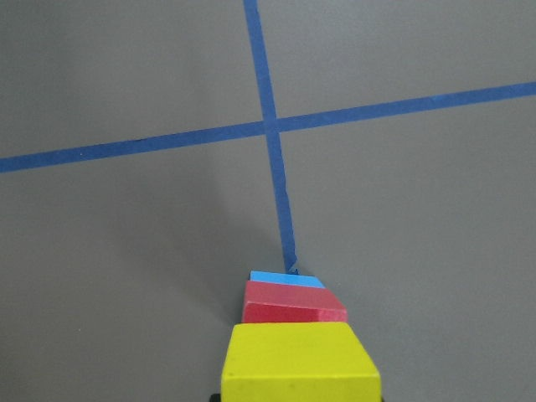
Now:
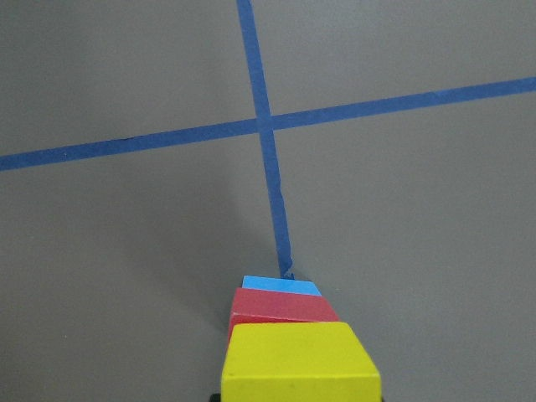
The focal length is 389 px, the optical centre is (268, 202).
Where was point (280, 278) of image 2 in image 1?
[286, 273]
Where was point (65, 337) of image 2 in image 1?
[78, 330]
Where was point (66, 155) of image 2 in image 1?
[81, 155]
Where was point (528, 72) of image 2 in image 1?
[519, 78]
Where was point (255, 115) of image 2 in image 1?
[261, 118]
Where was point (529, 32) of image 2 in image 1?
[520, 41]
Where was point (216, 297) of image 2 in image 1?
[224, 292]
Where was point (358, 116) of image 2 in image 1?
[360, 120]
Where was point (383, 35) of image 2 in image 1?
[383, 43]
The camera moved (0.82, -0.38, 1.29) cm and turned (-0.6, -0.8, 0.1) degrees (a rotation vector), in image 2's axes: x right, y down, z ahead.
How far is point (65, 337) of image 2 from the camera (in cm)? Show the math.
Same point in image 1: (78, 330)
Lens distortion: small
Corrected for the turn = (78, 330) rotated by (0.6, 0.8, -0.1) degrees = (86, 325)
Parallax in x = 86 - 65 = 21 px
Pixels from centre = 86 - 268 = -182 px
Depth = (focal length * move right - pixels from centre * move ahead) / parallax = (389 * 0.82 - (-182) * 1.29) / 21 = (318.98 - (-234.78)) / 21 = 553.76 / 21 = 26.4 cm
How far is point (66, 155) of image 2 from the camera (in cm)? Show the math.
Same point in image 1: (81, 155)
Lens distortion: small
Corrected for the turn = (81, 155) rotated by (0.6, 0.8, -0.1) degrees = (87, 152)
Parallax in x = 87 - 66 = 21 px
Pixels from centre = 87 - 268 = -181 px
Depth = (focal length * move right - pixels from centre * move ahead) / parallax = (389 * 0.82 - (-181) * 1.29) / 21 = (318.98 - (-233.49)) / 21 = 552.47 / 21 = 26.3 cm
